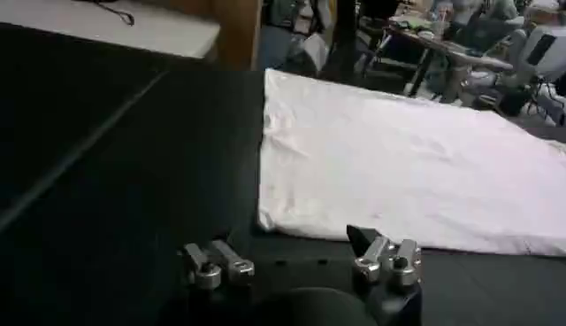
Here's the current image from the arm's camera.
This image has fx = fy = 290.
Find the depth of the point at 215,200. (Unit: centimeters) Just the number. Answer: 30.3
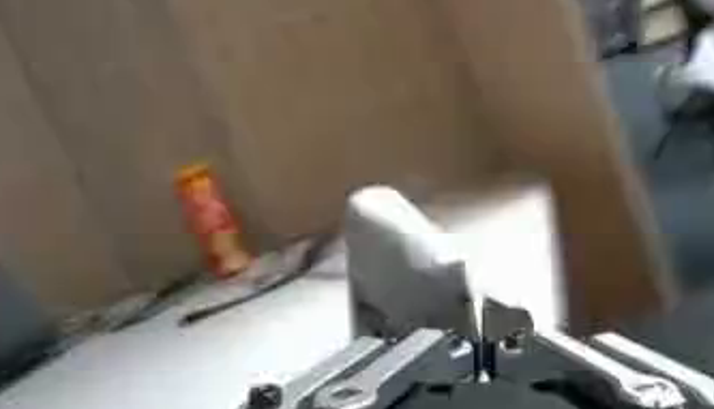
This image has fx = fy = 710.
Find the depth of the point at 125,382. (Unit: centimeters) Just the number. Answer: 105.9
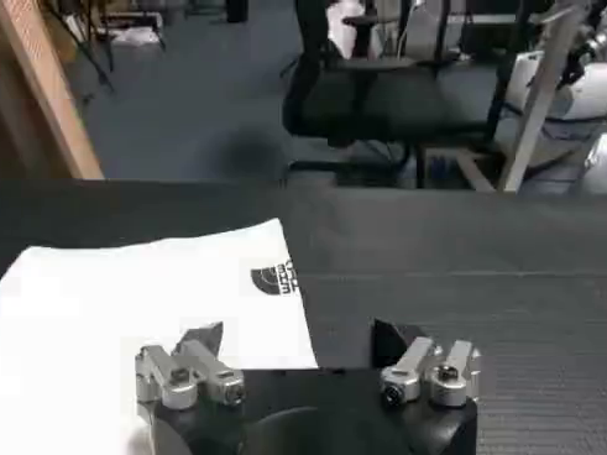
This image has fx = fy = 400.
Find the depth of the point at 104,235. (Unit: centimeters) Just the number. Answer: 29.0
